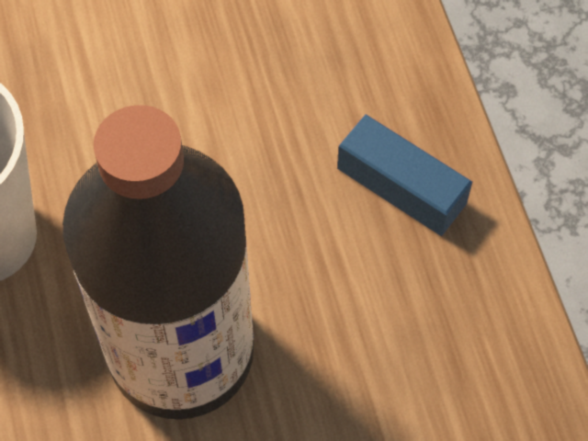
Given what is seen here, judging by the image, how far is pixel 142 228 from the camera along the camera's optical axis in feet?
1.526

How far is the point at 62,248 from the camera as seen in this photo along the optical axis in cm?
64.7

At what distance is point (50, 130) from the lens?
2.221ft

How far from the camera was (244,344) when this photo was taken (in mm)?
581

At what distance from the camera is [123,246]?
47.1 cm

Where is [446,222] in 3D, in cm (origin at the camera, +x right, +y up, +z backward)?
(7.5, -0.1, -64.0)

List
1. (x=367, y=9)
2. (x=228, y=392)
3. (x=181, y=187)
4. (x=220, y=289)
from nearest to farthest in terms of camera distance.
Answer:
(x=181, y=187) < (x=220, y=289) < (x=228, y=392) < (x=367, y=9)

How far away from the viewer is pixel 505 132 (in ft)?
5.795

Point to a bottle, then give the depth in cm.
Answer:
(163, 265), 47.5 cm

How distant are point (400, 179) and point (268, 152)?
76 millimetres

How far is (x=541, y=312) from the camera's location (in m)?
0.632

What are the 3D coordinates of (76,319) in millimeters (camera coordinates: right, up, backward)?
(-105, -48, -630)

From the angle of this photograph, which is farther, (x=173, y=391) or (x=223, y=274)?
(x=173, y=391)

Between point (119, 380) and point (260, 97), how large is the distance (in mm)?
178

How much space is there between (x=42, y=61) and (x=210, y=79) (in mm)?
91

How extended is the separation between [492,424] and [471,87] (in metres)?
0.185

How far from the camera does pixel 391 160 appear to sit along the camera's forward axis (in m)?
0.640

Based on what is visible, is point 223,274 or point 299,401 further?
point 299,401
